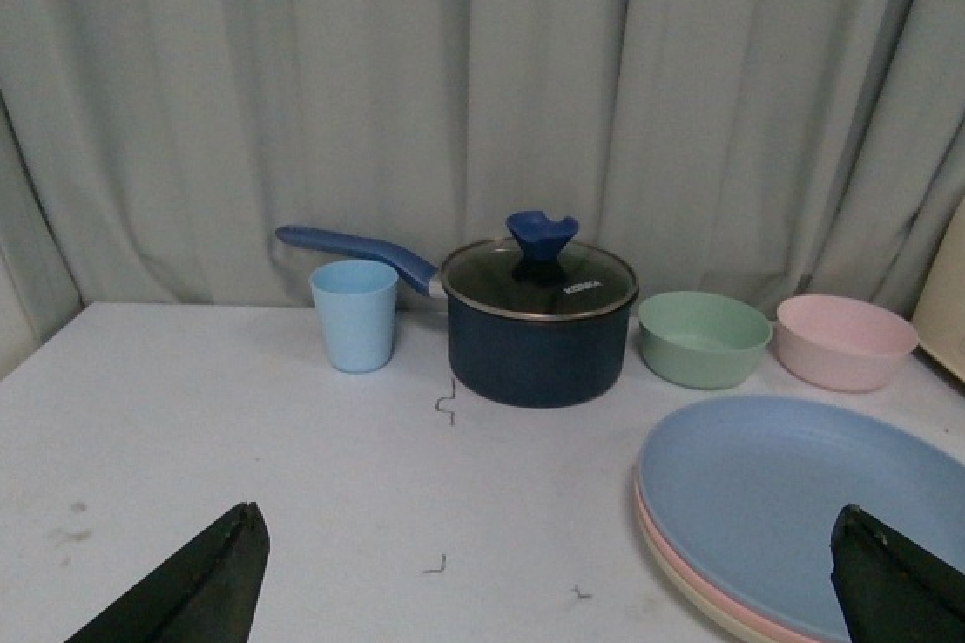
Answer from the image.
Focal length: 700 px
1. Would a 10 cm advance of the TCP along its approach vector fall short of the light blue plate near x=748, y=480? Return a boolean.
true
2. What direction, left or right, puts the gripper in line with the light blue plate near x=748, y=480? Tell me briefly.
Right, judging by the image.
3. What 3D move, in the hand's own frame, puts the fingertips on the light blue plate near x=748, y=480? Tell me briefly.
You'd move 18.8 cm right, 24.9 cm down and 30.8 cm forward.
